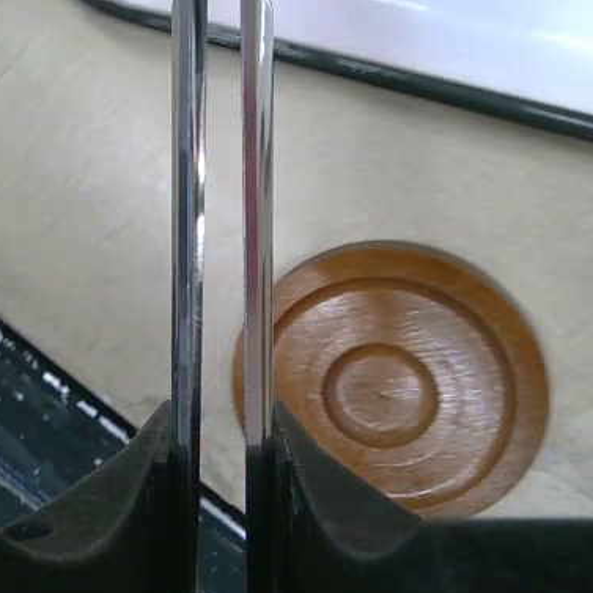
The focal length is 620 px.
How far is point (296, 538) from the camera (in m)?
0.073
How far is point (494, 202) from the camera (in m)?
0.194
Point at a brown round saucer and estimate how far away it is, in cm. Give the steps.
Position in the image: (411, 368)
Edge pixels: (305, 262), (520, 477)
Apparent size = sqrt((520 - 305)^2 + (477 - 262)^2) = 304 px
Actual size ≈ 10.4 cm
Depth = focal length * actual size / apparent size = 620 * 10.4 / 304 = 21.2 cm
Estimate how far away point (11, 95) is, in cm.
23.3
